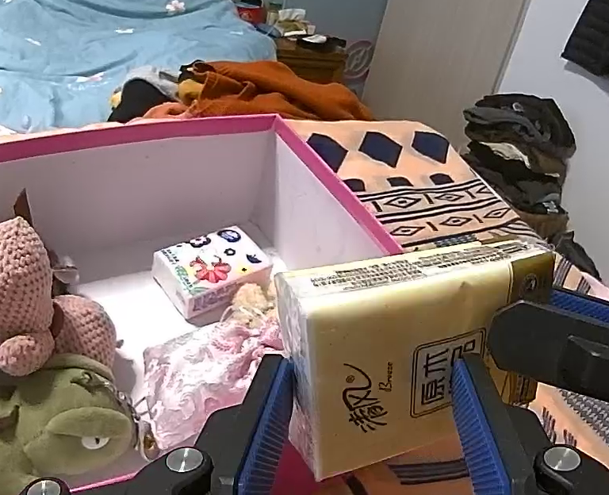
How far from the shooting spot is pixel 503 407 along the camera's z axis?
3.50 inches

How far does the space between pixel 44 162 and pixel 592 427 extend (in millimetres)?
440

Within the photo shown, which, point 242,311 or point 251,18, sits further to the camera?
point 251,18

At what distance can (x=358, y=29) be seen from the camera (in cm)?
229.2

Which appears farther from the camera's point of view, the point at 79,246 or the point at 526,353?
the point at 79,246

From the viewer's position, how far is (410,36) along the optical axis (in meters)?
2.119

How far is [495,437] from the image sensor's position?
0.080 metres

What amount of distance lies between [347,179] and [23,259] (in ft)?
1.209

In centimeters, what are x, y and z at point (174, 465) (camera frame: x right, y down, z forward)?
(-2.4, 3.8, 7.8)

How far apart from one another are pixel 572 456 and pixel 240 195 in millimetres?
348

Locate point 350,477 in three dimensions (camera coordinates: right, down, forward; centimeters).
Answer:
(2.4, 13.4, 26.2)

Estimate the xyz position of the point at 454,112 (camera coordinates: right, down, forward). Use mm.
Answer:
(626, -576, 1942)

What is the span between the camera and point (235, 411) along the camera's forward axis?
97 millimetres

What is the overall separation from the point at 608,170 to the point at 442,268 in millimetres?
1580

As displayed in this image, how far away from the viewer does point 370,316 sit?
102mm

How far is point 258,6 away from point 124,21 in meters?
0.857

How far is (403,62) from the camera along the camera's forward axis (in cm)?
218.5

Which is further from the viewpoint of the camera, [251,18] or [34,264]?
[251,18]

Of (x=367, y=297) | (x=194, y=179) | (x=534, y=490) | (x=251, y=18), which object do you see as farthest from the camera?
(x=251, y=18)

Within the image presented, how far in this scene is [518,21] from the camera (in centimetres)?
156.4

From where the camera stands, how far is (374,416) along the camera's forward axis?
0.111 metres

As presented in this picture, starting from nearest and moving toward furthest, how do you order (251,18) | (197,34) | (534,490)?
(534,490) < (197,34) < (251,18)

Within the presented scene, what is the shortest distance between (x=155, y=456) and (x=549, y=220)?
1.556 meters
